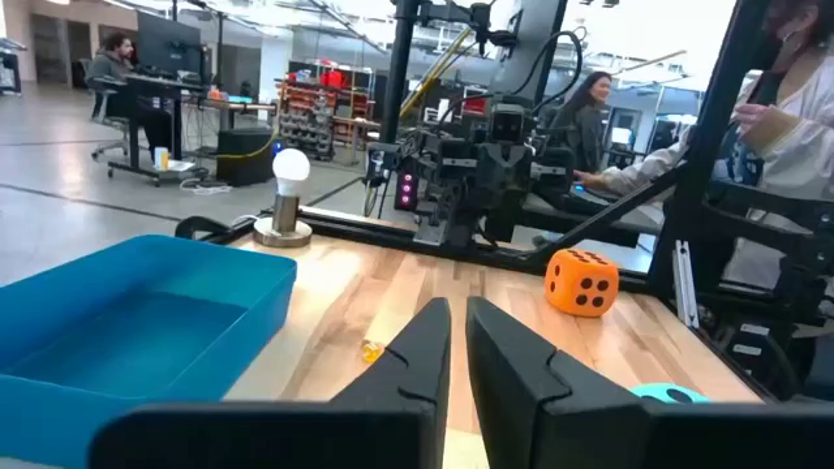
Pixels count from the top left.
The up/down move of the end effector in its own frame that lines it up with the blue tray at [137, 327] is 0.167 meters down.
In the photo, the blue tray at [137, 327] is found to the left of the gripper.
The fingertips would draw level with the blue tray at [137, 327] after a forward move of 0.258 meters.
